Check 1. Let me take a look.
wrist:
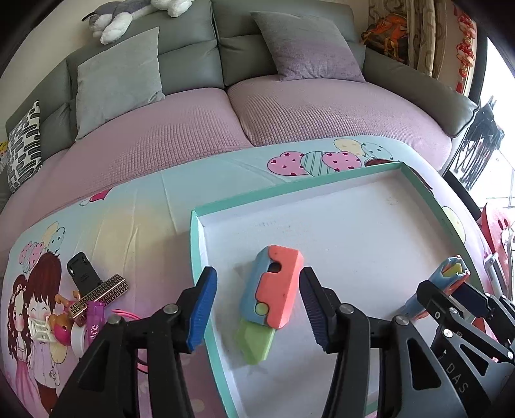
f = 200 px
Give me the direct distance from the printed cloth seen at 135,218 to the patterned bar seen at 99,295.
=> About 0.119 metres.
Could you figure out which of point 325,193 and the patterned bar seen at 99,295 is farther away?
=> Point 325,193.
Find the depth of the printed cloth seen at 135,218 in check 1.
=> About 0.232 metres.
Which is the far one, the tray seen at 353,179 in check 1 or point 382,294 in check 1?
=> The tray seen at 353,179 in check 1.
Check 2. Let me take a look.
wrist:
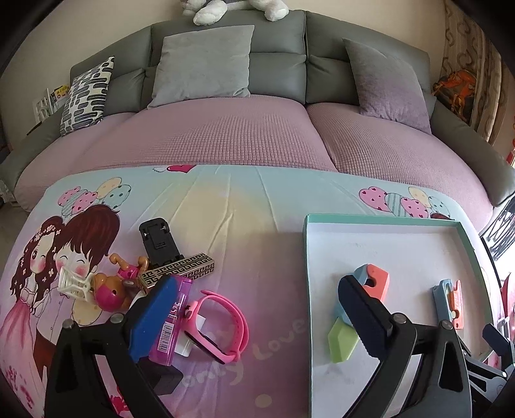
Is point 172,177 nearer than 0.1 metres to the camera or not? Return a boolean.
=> False
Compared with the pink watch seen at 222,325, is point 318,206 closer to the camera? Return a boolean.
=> False
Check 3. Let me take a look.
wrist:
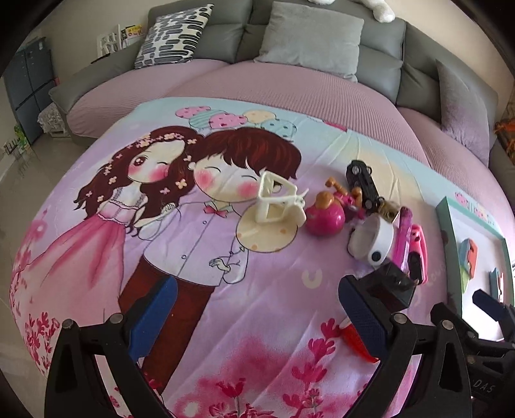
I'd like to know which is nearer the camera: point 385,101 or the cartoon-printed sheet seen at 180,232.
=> The cartoon-printed sheet seen at 180,232.
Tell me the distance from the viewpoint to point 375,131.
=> About 0.358 metres.
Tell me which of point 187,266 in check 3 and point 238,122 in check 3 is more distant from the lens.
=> Point 238,122 in check 3.
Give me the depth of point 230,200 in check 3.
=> About 0.218 metres.
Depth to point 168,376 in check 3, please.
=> About 0.114 metres.
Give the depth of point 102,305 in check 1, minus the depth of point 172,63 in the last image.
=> -0.507 metres.
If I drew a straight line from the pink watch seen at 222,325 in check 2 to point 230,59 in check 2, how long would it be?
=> About 0.798 metres.
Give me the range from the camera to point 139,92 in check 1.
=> About 0.495 metres.
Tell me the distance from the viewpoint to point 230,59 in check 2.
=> About 0.548 metres.
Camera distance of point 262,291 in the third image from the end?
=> About 0.152 metres.
